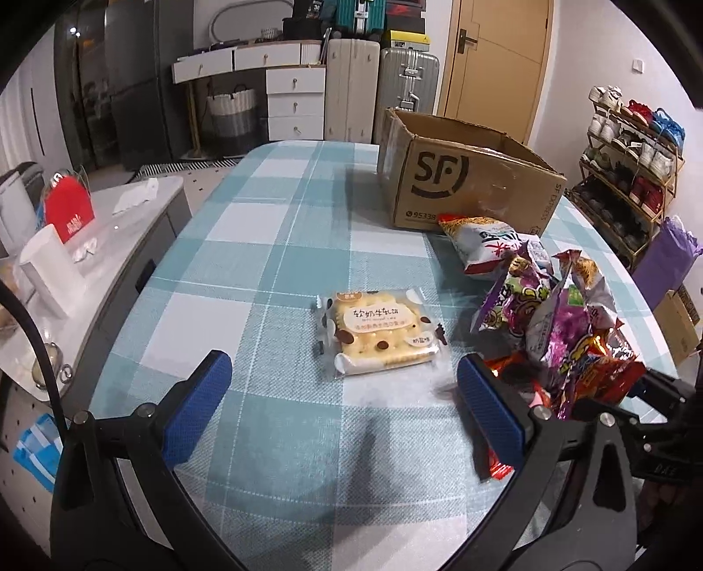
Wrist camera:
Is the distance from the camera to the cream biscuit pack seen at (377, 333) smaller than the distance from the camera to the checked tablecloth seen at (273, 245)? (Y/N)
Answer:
Y
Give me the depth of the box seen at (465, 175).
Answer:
It's 0.265 meters away.
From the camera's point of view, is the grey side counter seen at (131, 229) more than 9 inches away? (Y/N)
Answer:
Y
